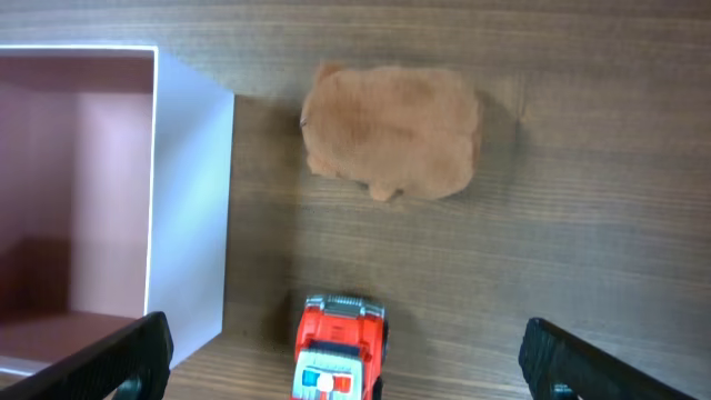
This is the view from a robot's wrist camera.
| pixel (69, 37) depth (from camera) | 30.4 cm |
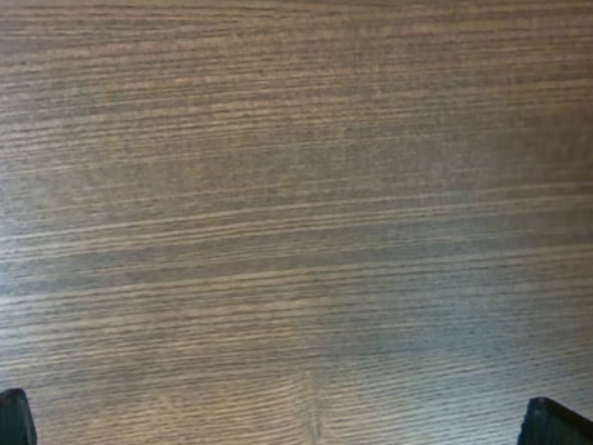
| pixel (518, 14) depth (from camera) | 22.4 cm |
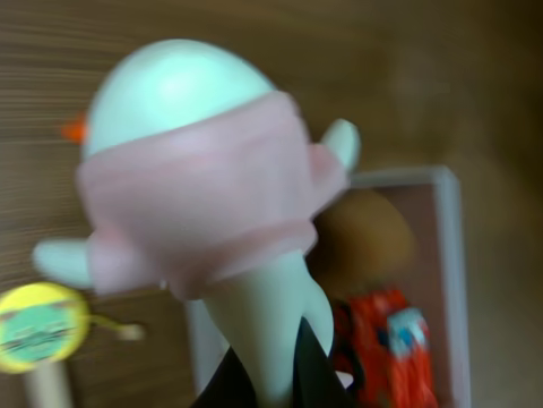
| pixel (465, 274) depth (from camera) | 42.6 cm |
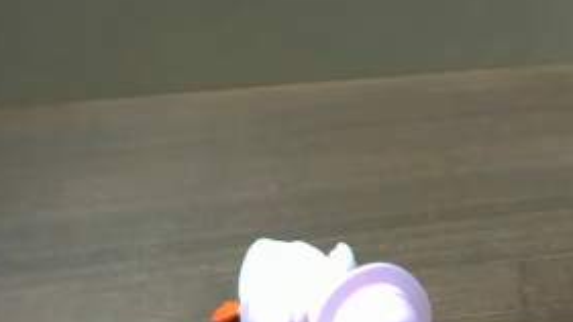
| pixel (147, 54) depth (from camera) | 63.1 cm |
